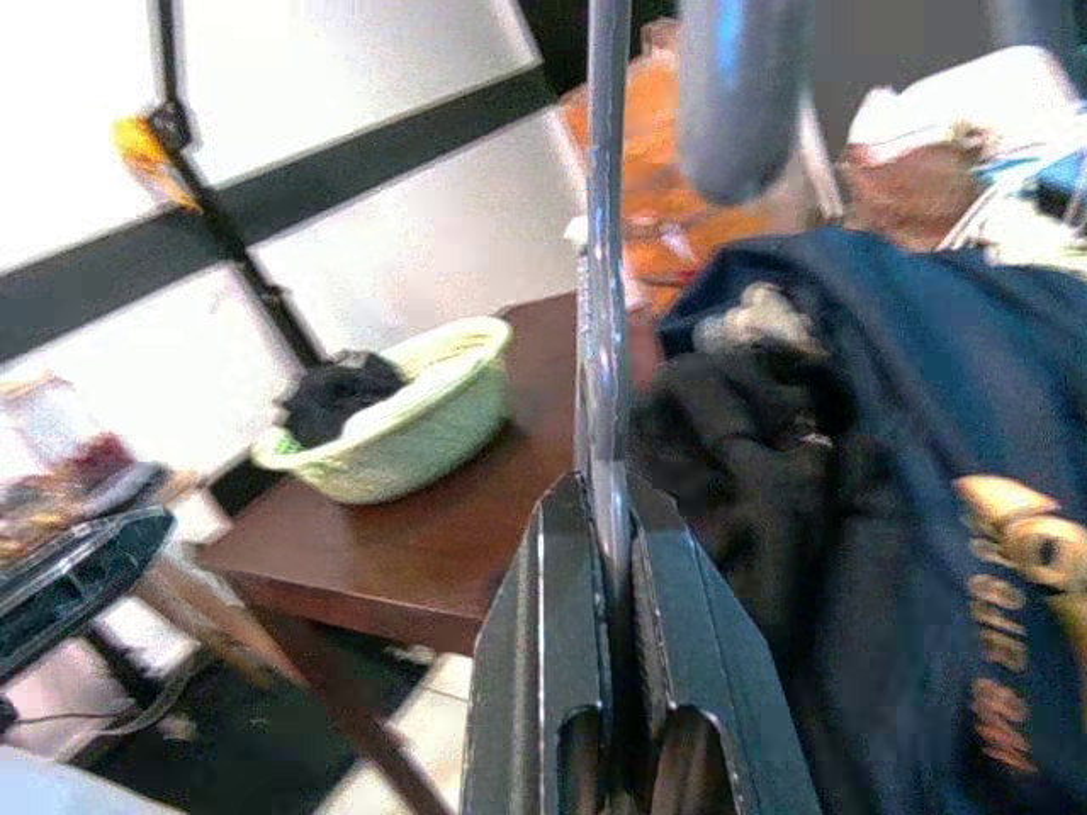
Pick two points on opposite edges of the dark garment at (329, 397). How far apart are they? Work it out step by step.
True size: about 13.0 cm
Edge pixels: (289, 429), (381, 359)
Size in the image = sqrt((381 - 289)^2 + (429 - 359)^2) = 116 px
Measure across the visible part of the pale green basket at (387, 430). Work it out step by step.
True size: about 22.5 cm
Edge pixels: (308, 483), (502, 354)
Size in the image = sqrt((502 - 308)^2 + (483 - 354)^2) = 233 px
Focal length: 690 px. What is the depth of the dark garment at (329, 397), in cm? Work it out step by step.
Depth = focal length * true size / size in the image = 690 * 13.0 / 116 = 77.3 cm
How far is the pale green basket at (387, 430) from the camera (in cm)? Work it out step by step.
Depth = focal length * true size / size in the image = 690 * 22.5 / 233 = 66.6 cm
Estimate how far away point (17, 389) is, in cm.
104.8
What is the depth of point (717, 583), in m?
0.079
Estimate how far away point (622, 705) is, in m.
0.078
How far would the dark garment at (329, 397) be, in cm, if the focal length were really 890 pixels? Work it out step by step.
Depth = focal length * true size / size in the image = 890 * 13.0 / 116 = 99.7 cm
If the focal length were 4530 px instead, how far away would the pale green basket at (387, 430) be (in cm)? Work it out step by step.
Depth = focal length * true size / size in the image = 4530 * 22.5 / 233 = 437.4 cm
